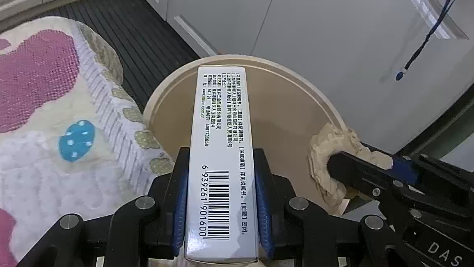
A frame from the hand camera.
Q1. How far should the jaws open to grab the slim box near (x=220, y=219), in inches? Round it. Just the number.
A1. 1

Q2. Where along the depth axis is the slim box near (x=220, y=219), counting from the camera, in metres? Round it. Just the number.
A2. 0.09

